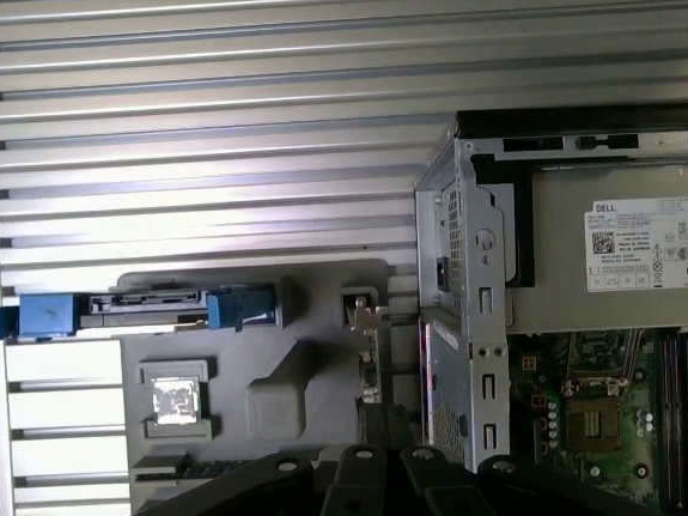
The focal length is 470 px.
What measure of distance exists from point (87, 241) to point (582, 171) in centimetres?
36.3

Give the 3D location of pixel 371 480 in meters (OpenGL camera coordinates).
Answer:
(0.006, -0.046, -0.095)

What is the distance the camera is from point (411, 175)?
1.241 ft

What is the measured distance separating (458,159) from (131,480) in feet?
1.11

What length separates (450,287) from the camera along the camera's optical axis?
316mm

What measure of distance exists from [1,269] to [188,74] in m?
0.22

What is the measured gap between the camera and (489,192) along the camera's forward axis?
207mm

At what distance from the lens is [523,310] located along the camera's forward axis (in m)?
0.22

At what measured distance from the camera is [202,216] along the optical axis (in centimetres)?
38.4

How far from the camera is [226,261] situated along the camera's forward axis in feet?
1.25

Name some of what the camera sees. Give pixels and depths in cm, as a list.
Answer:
- ram (669, 418): 35.0 cm

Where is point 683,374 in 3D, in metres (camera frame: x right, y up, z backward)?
(0.259, -0.089, -0.351)

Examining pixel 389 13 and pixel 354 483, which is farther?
pixel 389 13

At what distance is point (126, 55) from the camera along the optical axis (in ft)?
1.27

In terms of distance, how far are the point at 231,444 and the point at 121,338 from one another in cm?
12.3

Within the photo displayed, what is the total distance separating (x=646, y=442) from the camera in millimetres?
355

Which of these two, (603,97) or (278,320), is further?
(603,97)
